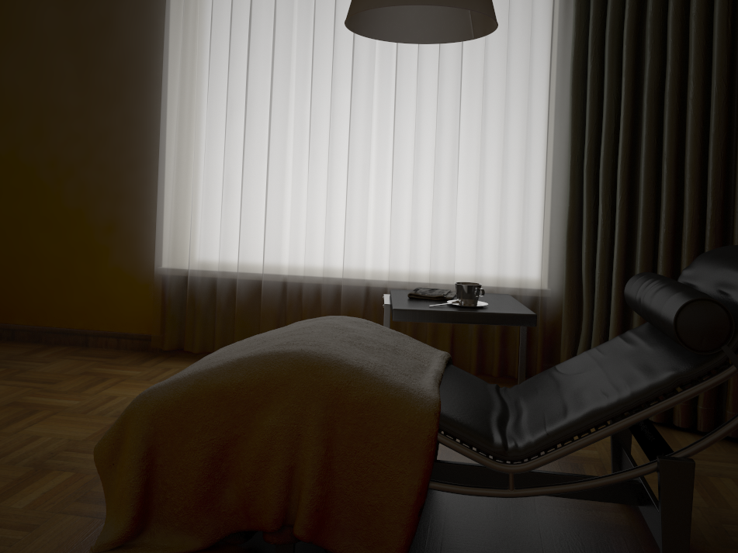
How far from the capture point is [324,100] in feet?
11.4

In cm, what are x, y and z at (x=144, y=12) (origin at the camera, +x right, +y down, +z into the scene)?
(-125, -147, 367)

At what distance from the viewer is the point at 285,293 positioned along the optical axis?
12.0 ft

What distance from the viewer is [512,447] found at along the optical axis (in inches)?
66.0

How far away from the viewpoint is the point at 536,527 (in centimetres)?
198

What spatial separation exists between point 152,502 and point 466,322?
1.15 m

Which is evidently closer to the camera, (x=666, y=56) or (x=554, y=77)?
(x=666, y=56)

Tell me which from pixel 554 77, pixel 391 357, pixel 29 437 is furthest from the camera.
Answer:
pixel 554 77

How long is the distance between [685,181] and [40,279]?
341 cm

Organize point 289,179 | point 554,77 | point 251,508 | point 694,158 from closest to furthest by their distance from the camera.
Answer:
1. point 251,508
2. point 694,158
3. point 554,77
4. point 289,179

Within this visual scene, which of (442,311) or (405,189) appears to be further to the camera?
(405,189)

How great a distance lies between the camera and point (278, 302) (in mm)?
3626

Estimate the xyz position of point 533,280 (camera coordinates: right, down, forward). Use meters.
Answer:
(0.81, 0.02, 3.42)

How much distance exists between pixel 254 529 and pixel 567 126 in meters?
2.41

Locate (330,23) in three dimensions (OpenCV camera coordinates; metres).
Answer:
(-0.20, -1.31, 3.44)

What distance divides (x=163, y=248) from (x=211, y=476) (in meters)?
2.18

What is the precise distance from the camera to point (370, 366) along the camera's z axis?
5.72ft

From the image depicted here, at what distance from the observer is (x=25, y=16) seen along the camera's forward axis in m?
3.80

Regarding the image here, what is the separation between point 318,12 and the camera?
3.43 m

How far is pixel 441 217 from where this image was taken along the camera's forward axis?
135 inches

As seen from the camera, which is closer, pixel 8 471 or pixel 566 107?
pixel 8 471

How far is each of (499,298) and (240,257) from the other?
1.49m

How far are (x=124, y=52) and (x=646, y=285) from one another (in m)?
3.08
